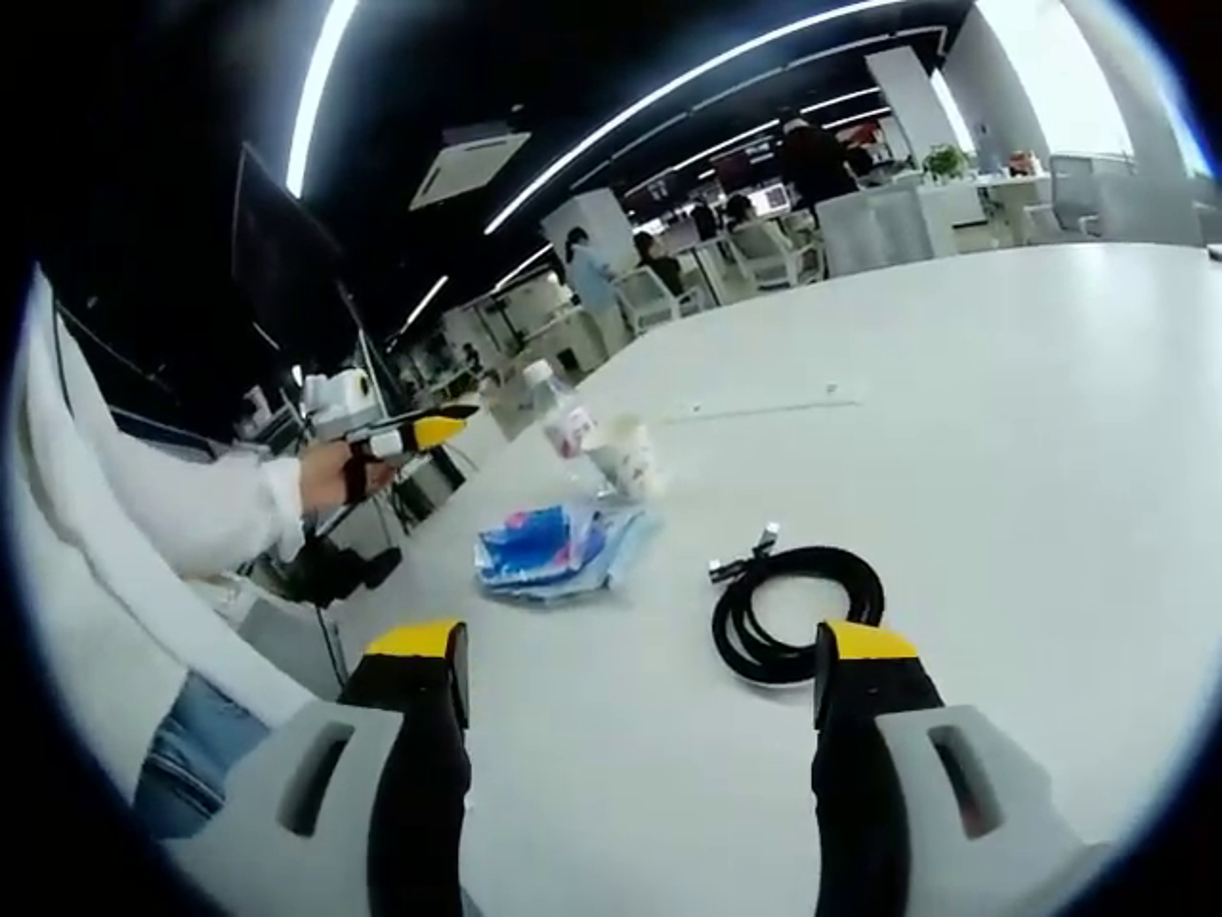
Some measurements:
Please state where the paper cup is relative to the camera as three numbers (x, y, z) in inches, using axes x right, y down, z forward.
[-0.6, 0.1, 16.0]
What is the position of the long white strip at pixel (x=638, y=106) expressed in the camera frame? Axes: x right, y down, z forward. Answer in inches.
[2.5, -143.0, 125.3]
